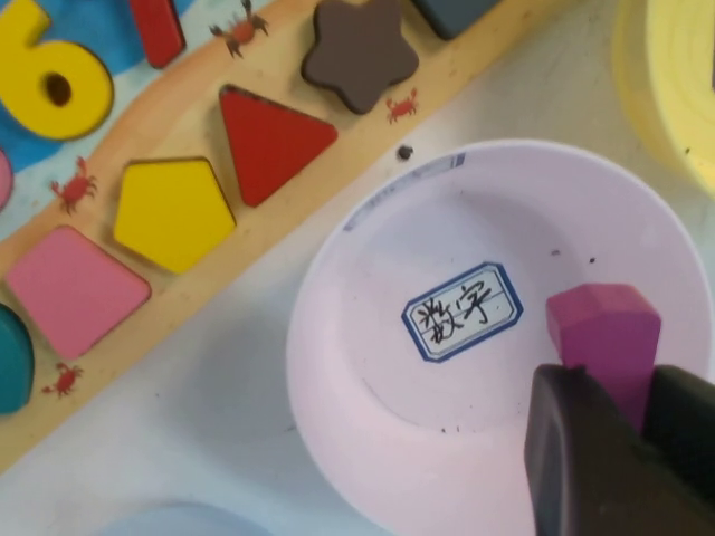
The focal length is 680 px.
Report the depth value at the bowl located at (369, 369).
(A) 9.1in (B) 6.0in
A
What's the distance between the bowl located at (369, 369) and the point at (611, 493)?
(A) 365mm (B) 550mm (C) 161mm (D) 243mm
C
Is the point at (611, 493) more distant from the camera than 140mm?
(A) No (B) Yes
A
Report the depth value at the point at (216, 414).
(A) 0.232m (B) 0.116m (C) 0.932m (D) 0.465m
A
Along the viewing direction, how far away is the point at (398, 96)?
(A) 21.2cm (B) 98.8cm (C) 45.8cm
A
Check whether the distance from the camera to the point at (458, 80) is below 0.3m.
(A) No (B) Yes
B
